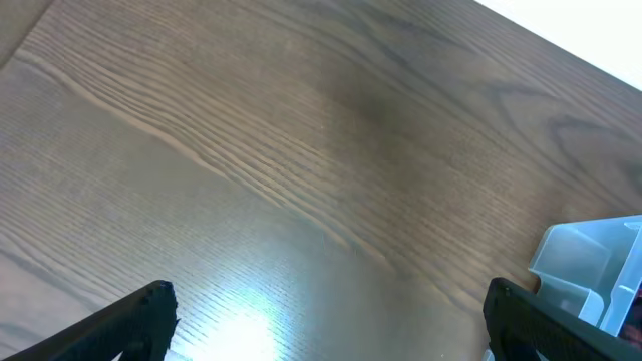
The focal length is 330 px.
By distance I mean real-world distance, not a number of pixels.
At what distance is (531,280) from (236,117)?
0.397 metres

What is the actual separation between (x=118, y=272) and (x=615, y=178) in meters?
0.598

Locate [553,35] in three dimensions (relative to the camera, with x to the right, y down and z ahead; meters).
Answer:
(0.292, -0.185, 0.409)

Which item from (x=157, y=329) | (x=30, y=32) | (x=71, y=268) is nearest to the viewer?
(x=157, y=329)

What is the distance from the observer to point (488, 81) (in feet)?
1.330

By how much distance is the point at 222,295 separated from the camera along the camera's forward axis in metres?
0.362

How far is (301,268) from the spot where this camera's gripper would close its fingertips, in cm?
28.3

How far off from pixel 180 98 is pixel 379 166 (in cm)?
25.2

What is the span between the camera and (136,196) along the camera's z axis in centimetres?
37.2

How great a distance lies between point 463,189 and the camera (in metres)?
0.388

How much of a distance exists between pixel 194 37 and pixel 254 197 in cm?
21.2

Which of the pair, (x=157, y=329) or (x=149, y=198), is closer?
(x=157, y=329)

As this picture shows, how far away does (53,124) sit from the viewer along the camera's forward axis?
379 mm

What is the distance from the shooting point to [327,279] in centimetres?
36.9

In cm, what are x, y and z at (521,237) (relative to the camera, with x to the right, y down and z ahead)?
(23.5, 6.6, 38.3)

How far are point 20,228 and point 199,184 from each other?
20.4 cm

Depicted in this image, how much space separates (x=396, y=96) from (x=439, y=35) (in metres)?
0.101

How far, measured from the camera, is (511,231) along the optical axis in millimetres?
383

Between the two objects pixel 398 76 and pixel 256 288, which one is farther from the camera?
pixel 398 76

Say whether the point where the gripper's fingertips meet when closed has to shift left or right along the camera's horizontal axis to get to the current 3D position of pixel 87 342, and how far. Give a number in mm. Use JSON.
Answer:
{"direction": "left", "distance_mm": 47}

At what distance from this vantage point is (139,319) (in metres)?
0.081

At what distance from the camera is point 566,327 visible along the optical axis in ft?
0.205

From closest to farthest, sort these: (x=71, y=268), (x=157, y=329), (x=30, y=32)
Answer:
(x=157, y=329), (x=71, y=268), (x=30, y=32)

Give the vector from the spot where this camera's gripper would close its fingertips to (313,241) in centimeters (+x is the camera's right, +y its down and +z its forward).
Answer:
(-1.0, 3.5, 27.8)

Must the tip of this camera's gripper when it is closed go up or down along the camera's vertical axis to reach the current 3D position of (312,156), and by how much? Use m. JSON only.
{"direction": "up", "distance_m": 0.063}

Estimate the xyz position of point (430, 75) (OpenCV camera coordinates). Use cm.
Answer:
(13.4, -13.1, 40.4)
